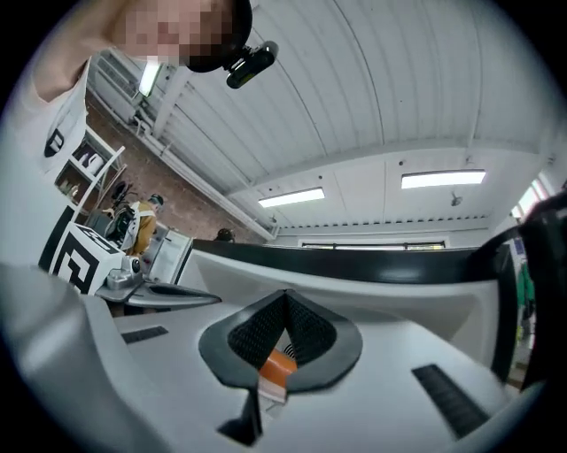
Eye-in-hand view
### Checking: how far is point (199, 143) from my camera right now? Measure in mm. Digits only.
1871

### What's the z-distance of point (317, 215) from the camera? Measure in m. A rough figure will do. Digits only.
2.96

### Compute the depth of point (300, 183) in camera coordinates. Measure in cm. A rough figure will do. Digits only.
222

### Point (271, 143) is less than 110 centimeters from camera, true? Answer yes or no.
no

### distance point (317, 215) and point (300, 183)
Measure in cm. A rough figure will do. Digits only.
100

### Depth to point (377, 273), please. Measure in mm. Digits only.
75

